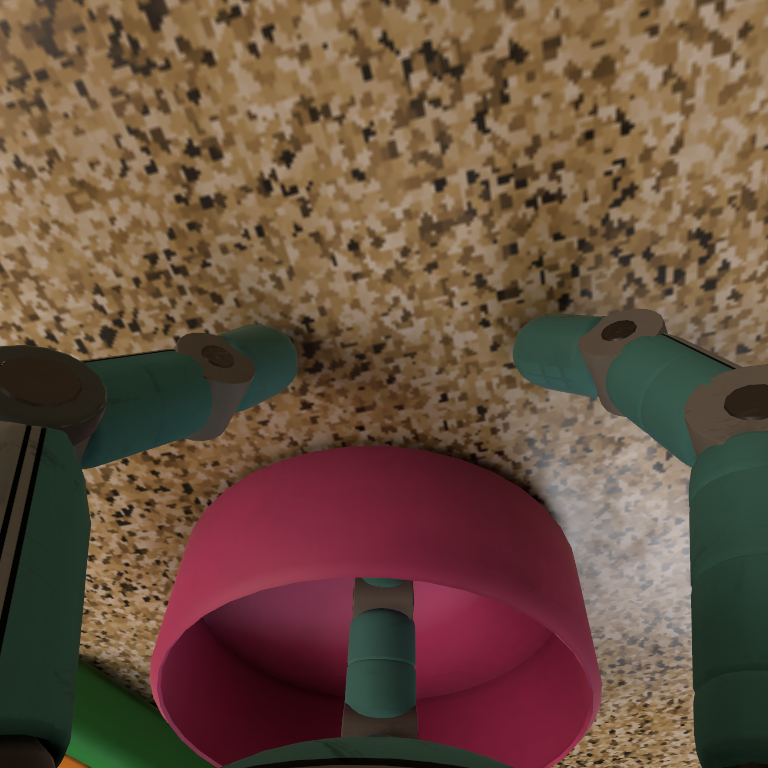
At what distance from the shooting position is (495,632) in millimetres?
234

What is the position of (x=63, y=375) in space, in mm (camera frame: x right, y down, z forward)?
(-58, -2, 91)

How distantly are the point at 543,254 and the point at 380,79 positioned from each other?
64mm

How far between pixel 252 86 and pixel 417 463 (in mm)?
120

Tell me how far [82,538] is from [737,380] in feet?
0.37

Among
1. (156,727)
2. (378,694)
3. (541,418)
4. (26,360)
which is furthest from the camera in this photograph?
(156,727)

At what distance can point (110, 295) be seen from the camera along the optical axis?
0.16 meters

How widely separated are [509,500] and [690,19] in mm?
141

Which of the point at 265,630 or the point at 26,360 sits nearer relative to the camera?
the point at 26,360

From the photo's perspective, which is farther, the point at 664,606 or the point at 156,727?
the point at 156,727

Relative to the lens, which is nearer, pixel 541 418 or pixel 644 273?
pixel 644 273

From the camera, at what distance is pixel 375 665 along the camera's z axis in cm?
15.2

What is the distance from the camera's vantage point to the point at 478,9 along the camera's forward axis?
11.8cm

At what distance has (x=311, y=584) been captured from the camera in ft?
0.72

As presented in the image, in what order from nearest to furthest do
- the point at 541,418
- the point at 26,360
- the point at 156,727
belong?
1. the point at 26,360
2. the point at 541,418
3. the point at 156,727

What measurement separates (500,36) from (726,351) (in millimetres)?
116

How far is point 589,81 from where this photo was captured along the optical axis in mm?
124

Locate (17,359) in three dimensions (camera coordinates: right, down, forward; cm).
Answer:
(-6.4, -0.4, 8.8)

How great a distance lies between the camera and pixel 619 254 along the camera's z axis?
0.479 ft

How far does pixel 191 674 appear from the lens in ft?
0.69

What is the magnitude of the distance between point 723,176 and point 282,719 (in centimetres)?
27.7

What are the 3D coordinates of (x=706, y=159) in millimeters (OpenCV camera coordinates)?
(85, -59, 133)

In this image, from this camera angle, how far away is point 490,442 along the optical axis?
0.18 m
